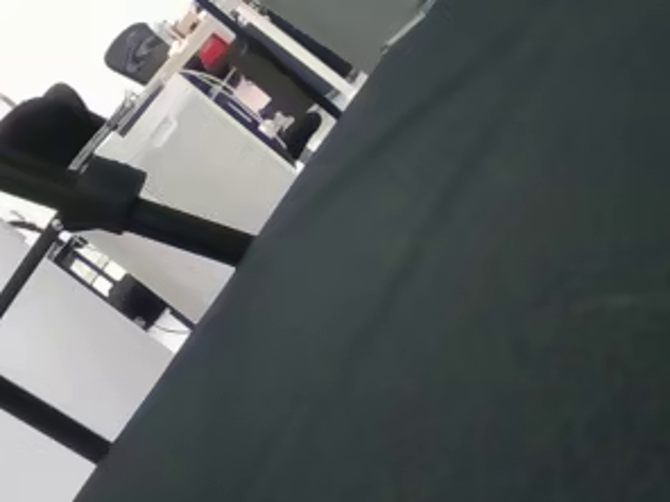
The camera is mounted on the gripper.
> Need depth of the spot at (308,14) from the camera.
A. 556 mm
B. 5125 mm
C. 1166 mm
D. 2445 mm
D
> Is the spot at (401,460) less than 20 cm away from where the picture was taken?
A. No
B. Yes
A
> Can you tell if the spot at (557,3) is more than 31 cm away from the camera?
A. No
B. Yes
B
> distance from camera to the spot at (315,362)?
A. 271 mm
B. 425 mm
B
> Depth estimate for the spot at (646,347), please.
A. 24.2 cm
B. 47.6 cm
A
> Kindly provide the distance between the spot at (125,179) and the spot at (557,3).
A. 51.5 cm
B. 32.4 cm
B
